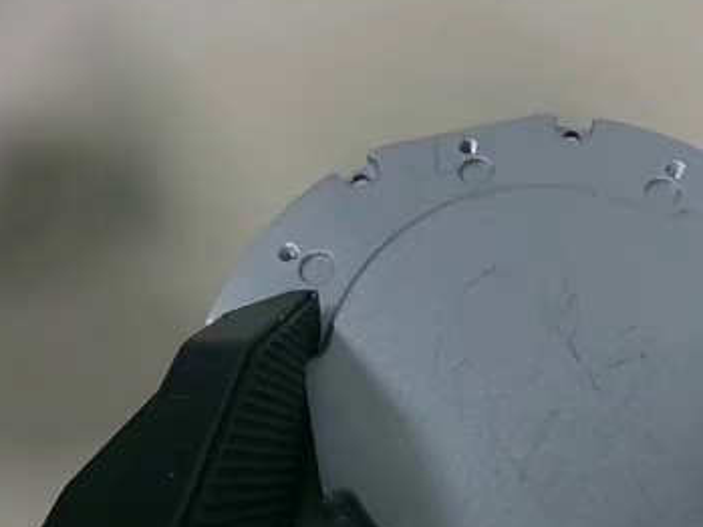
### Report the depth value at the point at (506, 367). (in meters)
0.091

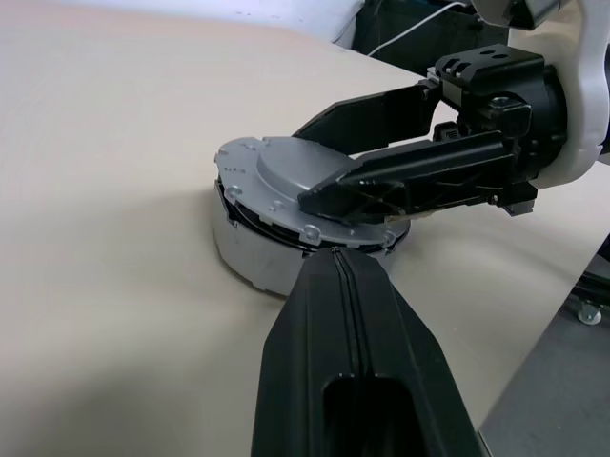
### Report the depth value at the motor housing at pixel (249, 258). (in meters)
0.158

